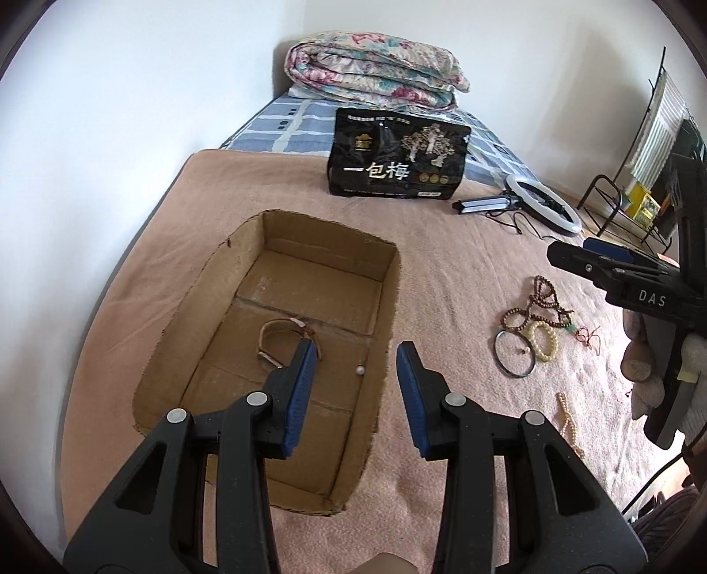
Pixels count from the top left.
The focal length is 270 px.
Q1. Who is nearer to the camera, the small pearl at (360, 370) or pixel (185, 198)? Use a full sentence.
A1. Comparing the small pearl at (360, 370) with pixel (185, 198), the nearer to the camera is the small pearl at (360, 370).

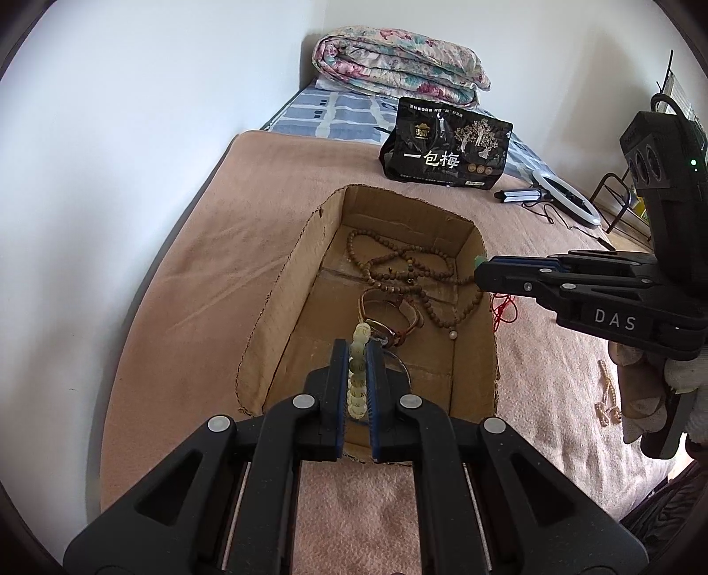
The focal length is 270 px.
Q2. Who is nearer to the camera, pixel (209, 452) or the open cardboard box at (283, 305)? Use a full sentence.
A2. Comparing pixel (209, 452) with the open cardboard box at (283, 305), the nearer to the camera is pixel (209, 452).

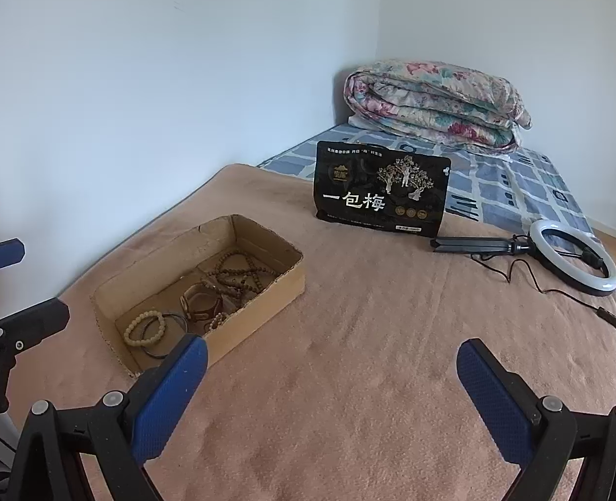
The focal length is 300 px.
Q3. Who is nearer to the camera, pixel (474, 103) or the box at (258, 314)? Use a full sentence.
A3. Comparing pixel (474, 103) with the box at (258, 314), the nearer to the camera is the box at (258, 314).

